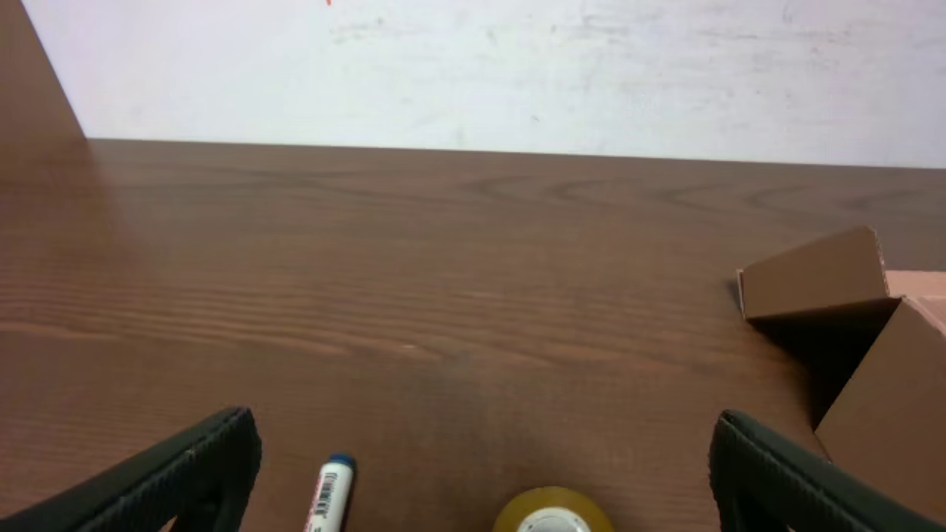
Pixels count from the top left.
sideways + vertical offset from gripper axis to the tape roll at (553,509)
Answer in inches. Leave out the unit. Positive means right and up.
1.4, -4.7

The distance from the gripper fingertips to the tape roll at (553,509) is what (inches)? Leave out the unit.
5.7

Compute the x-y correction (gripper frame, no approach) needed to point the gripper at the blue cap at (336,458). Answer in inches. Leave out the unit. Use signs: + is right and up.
-2.7, -4.7

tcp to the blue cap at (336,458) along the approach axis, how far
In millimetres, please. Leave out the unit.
102

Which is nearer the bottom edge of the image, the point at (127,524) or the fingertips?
the point at (127,524)

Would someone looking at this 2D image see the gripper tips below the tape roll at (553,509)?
no

